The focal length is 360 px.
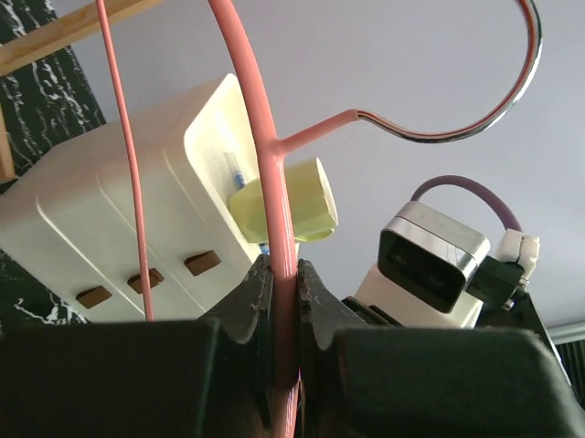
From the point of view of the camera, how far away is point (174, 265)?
1.342ft

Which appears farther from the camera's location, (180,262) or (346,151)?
(346,151)

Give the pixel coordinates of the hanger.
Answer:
(274, 182)

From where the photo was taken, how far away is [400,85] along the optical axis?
0.622 m

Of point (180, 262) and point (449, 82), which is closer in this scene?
point (180, 262)

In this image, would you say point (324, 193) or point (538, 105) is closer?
point (324, 193)

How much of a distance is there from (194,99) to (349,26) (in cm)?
33.6

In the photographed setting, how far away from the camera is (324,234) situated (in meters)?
0.457

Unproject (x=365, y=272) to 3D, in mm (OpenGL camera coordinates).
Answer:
(146, -102, -729)

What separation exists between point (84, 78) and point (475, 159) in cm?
71.1

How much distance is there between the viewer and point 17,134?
1.485 ft

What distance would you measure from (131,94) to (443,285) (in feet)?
2.244

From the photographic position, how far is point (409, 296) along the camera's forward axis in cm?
18.6

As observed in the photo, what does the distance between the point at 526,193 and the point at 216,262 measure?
23.26 inches

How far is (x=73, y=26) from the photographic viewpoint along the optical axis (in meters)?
0.377

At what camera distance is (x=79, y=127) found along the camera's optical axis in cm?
56.8

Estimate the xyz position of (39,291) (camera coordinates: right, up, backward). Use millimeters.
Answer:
(-301, -82, -417)

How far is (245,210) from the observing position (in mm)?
395

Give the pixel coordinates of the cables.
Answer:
[457,180]
